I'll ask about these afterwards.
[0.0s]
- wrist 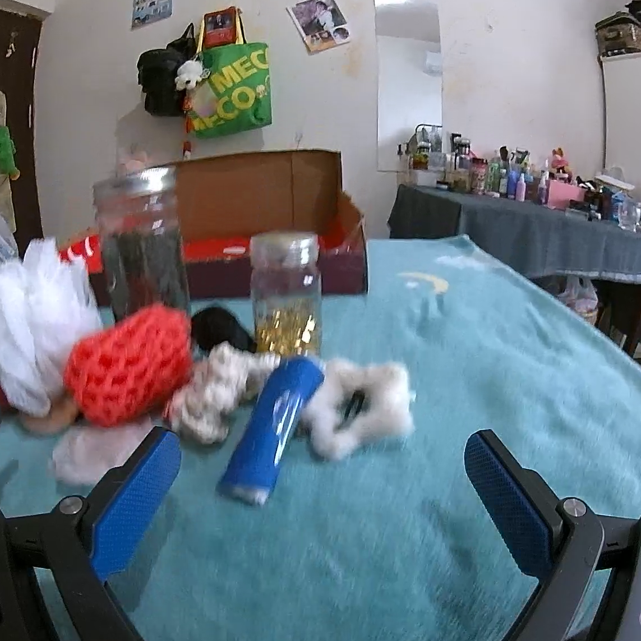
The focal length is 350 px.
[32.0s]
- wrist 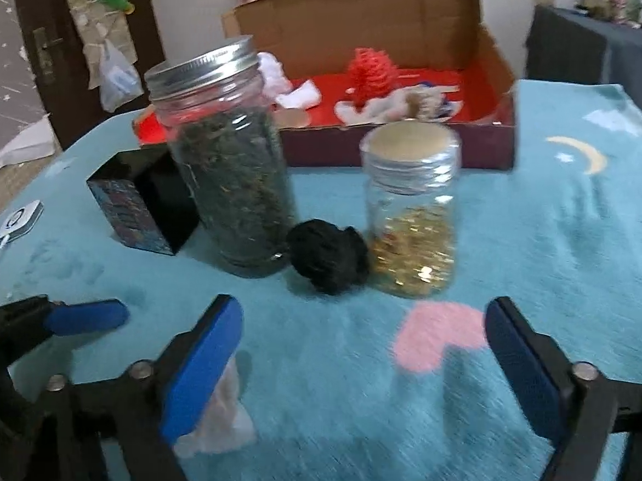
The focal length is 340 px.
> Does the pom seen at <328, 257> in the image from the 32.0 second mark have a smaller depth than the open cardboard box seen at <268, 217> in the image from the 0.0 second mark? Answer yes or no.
yes
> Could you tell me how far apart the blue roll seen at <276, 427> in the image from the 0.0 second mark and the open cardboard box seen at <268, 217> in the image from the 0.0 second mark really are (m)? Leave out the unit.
0.450
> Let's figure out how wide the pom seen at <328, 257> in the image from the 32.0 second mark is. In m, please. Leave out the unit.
0.037
